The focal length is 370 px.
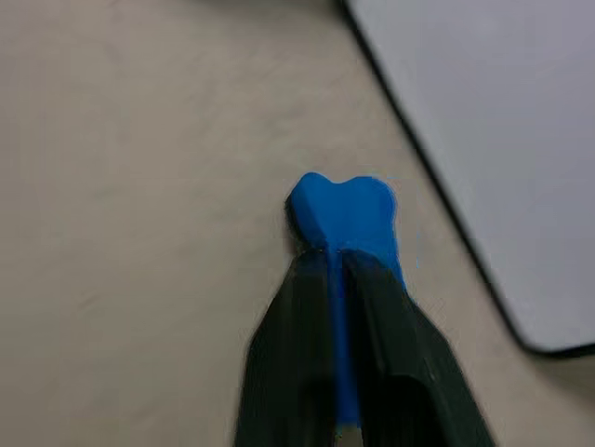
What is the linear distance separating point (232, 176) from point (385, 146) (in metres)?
0.081

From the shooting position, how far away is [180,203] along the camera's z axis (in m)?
0.107

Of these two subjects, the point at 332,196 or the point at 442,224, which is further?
the point at 442,224

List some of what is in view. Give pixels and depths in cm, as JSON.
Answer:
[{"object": "eraser", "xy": [345, 224], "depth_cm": 11.3}]

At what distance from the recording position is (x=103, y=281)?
0.089 m

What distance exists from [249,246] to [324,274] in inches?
1.53

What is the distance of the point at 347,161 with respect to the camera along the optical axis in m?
0.151

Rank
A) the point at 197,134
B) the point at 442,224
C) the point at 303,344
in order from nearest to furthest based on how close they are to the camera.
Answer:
the point at 303,344
the point at 197,134
the point at 442,224

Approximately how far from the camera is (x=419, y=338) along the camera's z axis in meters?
0.064

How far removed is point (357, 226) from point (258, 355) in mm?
60

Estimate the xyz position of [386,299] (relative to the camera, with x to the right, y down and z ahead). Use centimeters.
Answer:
(1.8, 1.5, 7.0)

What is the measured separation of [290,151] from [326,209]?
1.44 inches

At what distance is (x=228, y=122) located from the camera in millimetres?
131

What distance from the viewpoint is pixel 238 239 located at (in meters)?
0.110

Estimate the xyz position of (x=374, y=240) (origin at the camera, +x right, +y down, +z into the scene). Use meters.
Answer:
(0.025, 0.005, 0.113)

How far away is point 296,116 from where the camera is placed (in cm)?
15.0

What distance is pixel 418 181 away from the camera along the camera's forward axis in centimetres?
16.8

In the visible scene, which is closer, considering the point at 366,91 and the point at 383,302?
the point at 383,302
